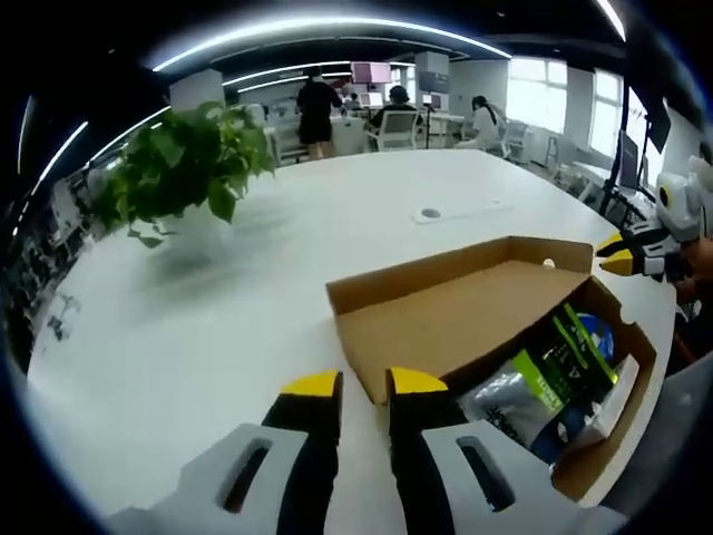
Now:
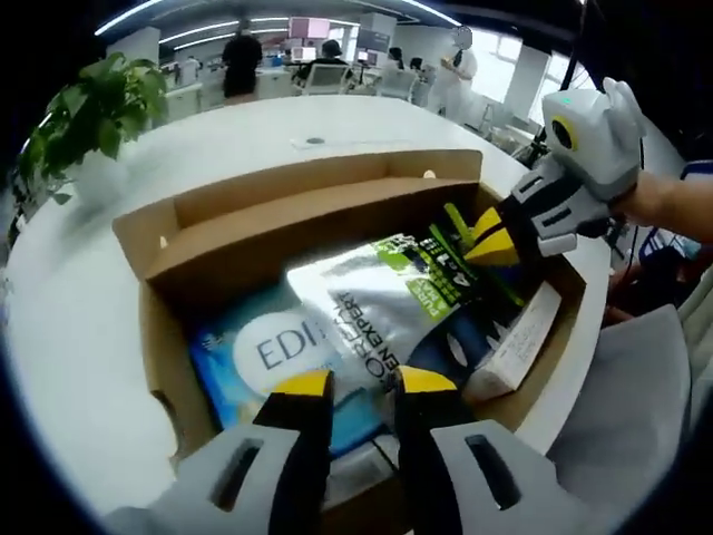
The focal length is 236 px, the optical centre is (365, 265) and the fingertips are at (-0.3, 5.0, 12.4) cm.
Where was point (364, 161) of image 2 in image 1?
[492, 246]
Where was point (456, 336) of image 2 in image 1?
[563, 422]
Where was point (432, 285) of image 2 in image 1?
[552, 388]
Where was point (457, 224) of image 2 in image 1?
[574, 320]
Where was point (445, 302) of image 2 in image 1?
[560, 400]
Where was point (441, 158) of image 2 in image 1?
[558, 248]
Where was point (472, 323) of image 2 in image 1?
[576, 409]
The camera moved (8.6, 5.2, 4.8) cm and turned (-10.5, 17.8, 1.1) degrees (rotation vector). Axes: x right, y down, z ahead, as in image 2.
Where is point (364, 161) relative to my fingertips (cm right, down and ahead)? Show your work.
In image 1: (492, 246)
Lens distortion: too large to triangulate
Estimated depth ~ 30.4 cm
Right of the camera ~ -0.1 cm
Down from the camera ~ -14.4 cm
From the fingertips = (right, down, depth) - fingertips = (-0.1, -14.4, 30.4) - (-0.3, 5.0, 12.4) = (0.2, -19.4, 18.0) cm
Is that point where the fingertips would close? no
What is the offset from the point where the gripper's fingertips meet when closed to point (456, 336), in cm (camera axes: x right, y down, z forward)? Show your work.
In image 1: (563, 422)
Lens distortion: too large to triangulate
Estimated depth ~ 14.1 cm
Right of the camera ~ 5.9 cm
Down from the camera ~ 4.6 cm
From the fingertips = (right, down, depth) - fingertips = (5.9, 4.6, 14.1) - (-0.3, 5.0, 12.4) = (6.2, -0.4, 1.7) cm
Is that point where the fingertips would close? no
